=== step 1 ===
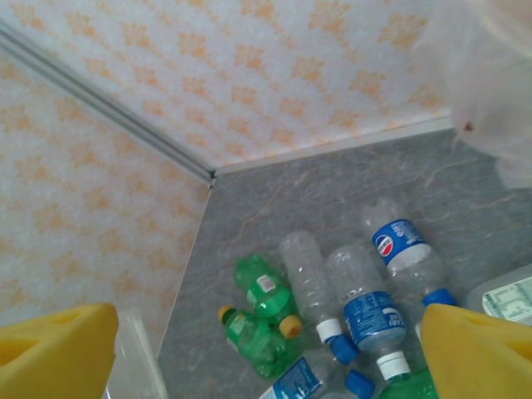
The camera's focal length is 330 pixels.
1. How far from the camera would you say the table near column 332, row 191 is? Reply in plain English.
57.3 cm or so.
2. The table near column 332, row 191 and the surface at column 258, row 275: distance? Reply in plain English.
Estimated: 19.5 cm.
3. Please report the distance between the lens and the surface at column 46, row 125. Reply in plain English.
About 61.4 cm.
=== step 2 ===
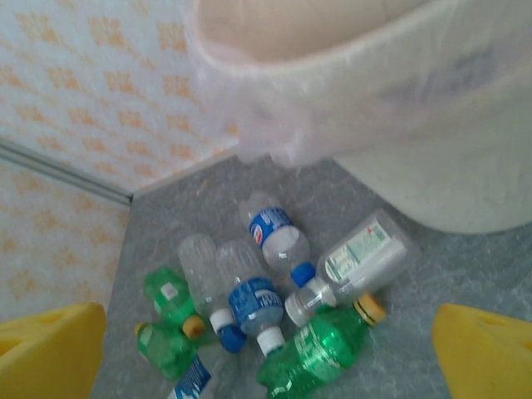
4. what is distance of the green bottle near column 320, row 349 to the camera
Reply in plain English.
Its depth is about 32.9 cm.
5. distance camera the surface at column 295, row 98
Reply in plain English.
It's about 14.9 cm away.
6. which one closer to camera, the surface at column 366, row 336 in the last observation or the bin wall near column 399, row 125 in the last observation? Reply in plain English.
The bin wall near column 399, row 125 in the last observation is the nearer one.
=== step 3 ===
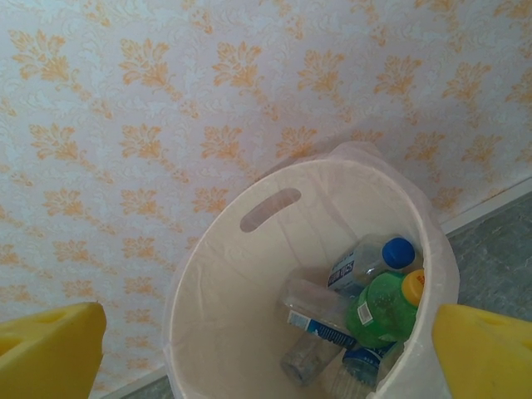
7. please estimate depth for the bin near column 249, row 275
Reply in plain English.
Around 43.5 cm.
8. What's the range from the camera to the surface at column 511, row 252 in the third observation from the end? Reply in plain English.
The camera is 37.0 cm from the surface at column 511, row 252 in the third observation from the end.
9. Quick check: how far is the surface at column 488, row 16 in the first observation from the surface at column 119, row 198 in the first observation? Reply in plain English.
The distance is about 70.6 cm.
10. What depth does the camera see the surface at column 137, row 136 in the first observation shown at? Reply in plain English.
It's roughly 74.6 cm from the lens.
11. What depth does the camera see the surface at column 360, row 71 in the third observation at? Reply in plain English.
The camera is 36.8 cm from the surface at column 360, row 71 in the third observation.
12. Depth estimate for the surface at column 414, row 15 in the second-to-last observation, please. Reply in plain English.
Roughly 10.4 cm.
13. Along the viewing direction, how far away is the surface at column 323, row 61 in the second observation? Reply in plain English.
The surface at column 323, row 61 in the second observation sits about 12.4 cm away.
